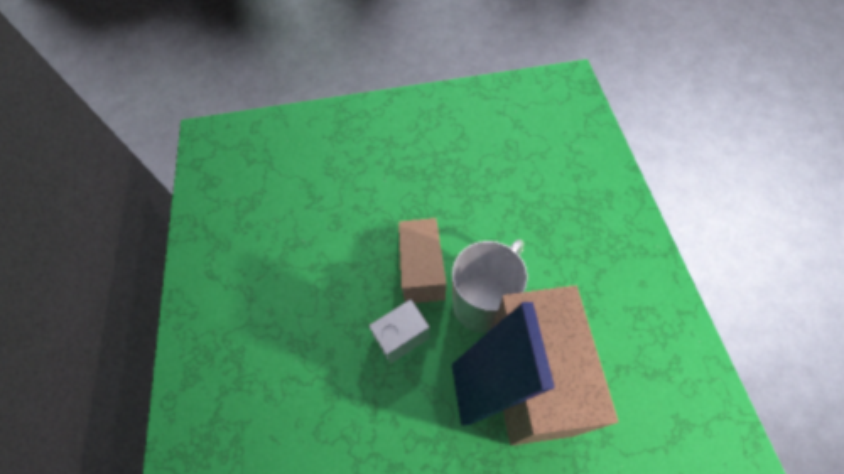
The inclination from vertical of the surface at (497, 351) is 15 deg.
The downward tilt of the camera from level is 63 deg.
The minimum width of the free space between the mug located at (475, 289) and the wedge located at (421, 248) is 0.008 m.
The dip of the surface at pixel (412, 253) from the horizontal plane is 25 deg.
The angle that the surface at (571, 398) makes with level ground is 0 deg.
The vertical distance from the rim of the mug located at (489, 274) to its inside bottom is 0.102 m.
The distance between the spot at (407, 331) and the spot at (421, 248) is 0.128 m.
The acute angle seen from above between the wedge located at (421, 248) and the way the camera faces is 1 deg.
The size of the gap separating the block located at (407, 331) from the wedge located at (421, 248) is 0.013 m.
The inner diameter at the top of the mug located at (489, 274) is 0.086 m.
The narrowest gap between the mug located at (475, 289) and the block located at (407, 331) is 0.044 m.
